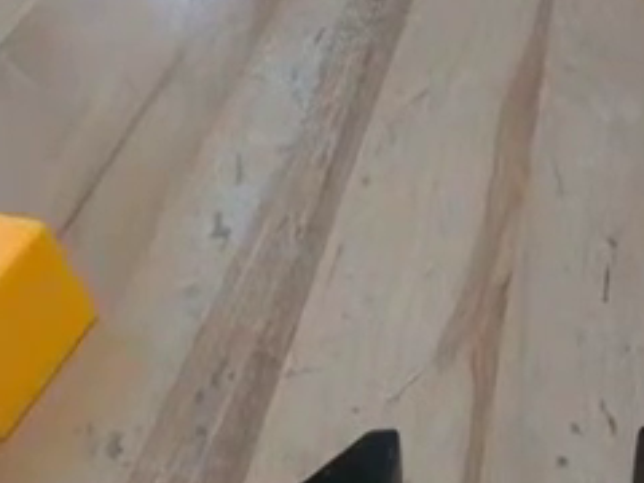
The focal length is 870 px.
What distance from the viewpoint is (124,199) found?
9.78 inches

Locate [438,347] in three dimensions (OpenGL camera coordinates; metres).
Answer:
(0.026, -0.024, -0.192)

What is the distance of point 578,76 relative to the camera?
25.6 centimetres

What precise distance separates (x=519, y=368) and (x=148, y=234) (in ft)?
0.347

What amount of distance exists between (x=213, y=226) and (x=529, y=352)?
0.301 ft

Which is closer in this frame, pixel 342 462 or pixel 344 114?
pixel 342 462

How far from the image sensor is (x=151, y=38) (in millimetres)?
309

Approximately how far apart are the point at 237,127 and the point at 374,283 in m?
0.078

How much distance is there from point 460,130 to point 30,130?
131 mm

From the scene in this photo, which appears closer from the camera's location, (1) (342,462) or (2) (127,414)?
(1) (342,462)

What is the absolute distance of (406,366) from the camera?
19.0 centimetres

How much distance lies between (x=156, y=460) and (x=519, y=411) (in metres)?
0.076

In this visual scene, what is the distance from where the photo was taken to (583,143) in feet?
0.766

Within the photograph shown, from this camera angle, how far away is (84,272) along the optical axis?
23.0 centimetres

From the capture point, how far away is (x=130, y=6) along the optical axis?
32.6cm

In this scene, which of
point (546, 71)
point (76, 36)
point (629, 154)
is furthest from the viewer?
point (76, 36)

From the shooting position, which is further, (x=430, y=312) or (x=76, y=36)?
(x=76, y=36)

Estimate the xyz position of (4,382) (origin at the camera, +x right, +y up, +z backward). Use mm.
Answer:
(-66, -30, -191)

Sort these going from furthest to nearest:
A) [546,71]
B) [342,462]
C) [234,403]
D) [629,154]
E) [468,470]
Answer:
[546,71], [629,154], [234,403], [468,470], [342,462]

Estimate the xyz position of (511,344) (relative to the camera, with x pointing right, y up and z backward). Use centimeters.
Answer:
(4.2, -2.3, -18.9)

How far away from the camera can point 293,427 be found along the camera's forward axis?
18.3 centimetres

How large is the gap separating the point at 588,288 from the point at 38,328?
123mm

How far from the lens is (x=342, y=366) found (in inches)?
7.59
